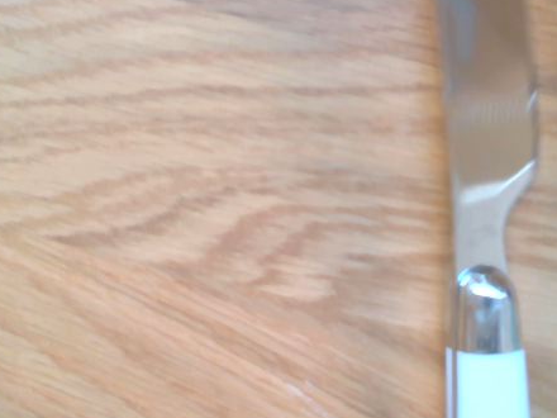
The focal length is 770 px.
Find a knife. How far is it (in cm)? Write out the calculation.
Location: (491, 94)
Edges: (447, 134), (536, 131)
Apparent span = √((536 − 447)² + (134 − 131)²) = 89 px
Real span ≈ 1.7 cm
Depth = focal length × real span ÷ apparent span = 770 × 1.7 ÷ 89 = 14.7 cm
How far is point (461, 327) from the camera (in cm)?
14.5
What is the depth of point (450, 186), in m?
0.148
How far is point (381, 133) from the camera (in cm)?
14.7
